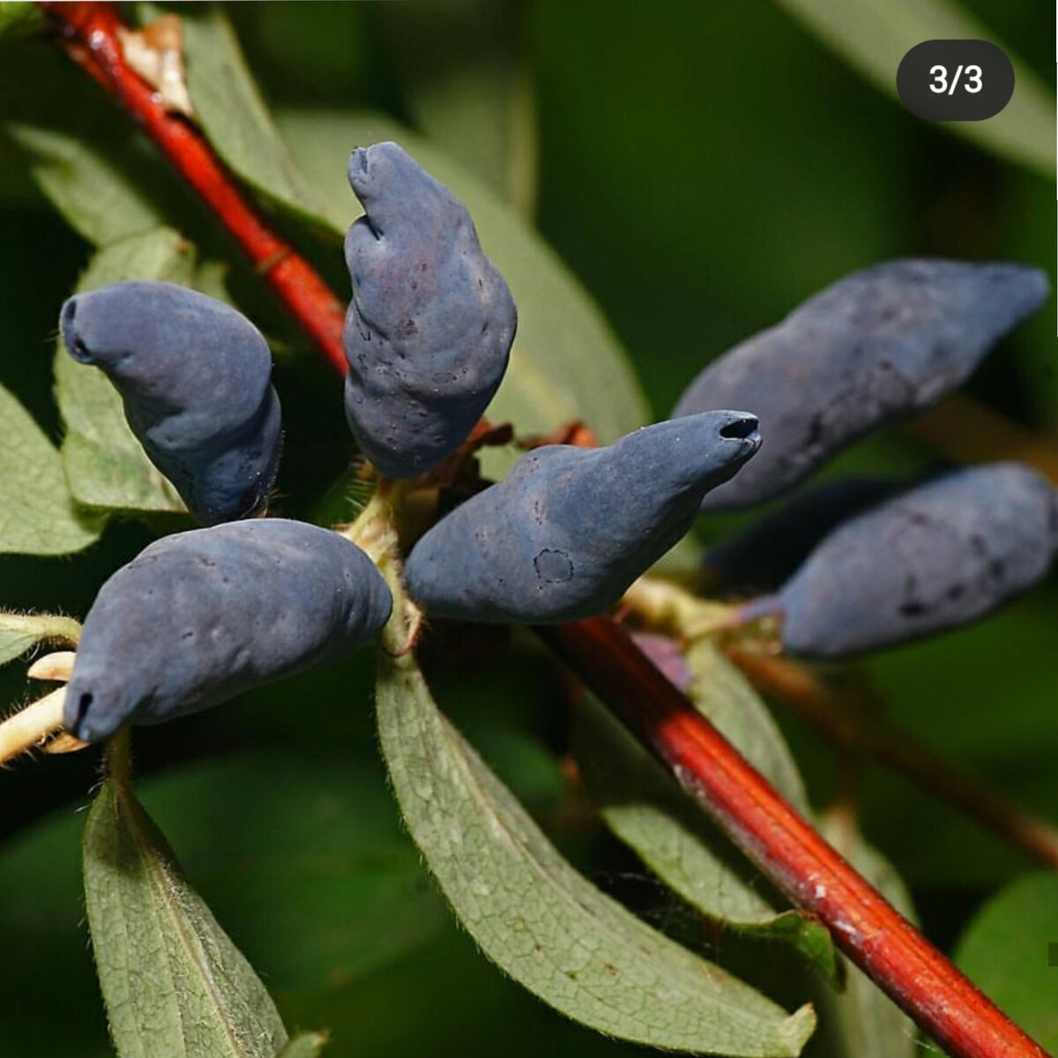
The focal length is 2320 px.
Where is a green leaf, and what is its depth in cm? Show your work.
Pixel: (530, 266)
Opposite edges: (321, 111), (638, 425)
Span in pixels = √((638 − 321)² + (425 − 111)²) = 446 px
True span ≈ 3.5 cm
Depth = focal length × true span ÷ span in pixels = 2320 × 3.5 ÷ 446 = 18.2 cm
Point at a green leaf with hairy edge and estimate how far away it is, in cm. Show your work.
Pixel: (551, 895)
Opposite edges: (376, 704), (793, 1054)
Span in pixels = √((793 − 376)² + (1054 − 704)²) = 544 px
True span ≈ 3.3 cm
Depth = focal length × true span ÷ span in pixels = 2320 × 3.3 ÷ 544 = 14.1 cm
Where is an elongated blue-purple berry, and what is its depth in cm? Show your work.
Pixel: (860, 361)
Opposite edges: (704, 501), (1035, 269)
Span in pixels = √((1035 − 704)² + (501 − 269)²) = 404 px
True span ≈ 2.9 cm
Depth = focal length × true span ÷ span in pixels = 2320 × 2.9 ÷ 404 = 16.7 cm
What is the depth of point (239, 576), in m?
0.127
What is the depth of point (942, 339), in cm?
16.5
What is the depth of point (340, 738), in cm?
19.4
